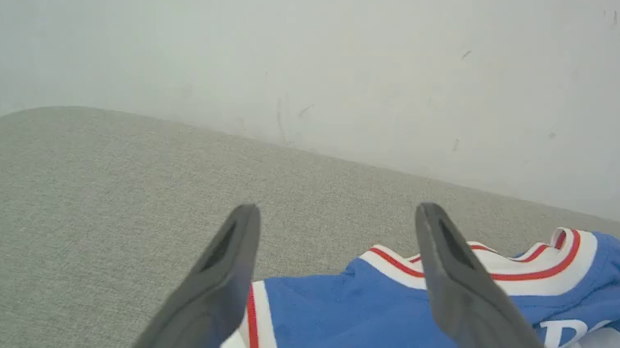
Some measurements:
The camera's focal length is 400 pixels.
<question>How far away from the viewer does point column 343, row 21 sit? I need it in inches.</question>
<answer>Approximately 20.7 inches</answer>
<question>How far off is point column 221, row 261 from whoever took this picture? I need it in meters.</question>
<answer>Approximately 0.087 meters</answer>
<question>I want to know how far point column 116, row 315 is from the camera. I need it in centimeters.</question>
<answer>Approximately 23.7 centimeters</answer>
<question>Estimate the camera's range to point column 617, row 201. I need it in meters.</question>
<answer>Approximately 0.567 meters</answer>
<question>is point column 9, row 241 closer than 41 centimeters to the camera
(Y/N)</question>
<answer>Y</answer>
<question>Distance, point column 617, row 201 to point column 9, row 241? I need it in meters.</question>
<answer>Approximately 0.718 meters</answer>
